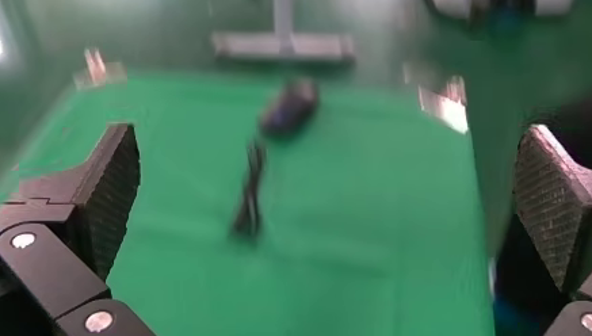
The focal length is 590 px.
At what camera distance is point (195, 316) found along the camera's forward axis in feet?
1.895

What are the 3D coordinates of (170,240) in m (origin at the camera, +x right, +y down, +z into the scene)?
(-0.136, 0.077, 0.643)

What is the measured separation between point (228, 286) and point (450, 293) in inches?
8.64

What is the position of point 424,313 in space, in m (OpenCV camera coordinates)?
(0.123, 0.138, 0.579)

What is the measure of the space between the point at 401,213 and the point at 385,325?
0.459 ft

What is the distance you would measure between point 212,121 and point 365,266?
27.7 centimetres

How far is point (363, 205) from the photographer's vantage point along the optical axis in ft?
2.201

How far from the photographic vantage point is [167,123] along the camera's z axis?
75.1 cm

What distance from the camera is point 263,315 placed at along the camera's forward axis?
57.9 centimetres

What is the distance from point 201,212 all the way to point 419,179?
0.835 feet

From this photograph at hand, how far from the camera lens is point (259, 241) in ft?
2.087

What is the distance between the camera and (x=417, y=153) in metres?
0.725

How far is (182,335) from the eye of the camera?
1.852ft

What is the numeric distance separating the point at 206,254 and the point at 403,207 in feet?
0.730

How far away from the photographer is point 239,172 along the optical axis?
70.2cm

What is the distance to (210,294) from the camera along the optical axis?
1.951 feet

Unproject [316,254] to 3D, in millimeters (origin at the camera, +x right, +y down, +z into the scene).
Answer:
(21, 88, 626)
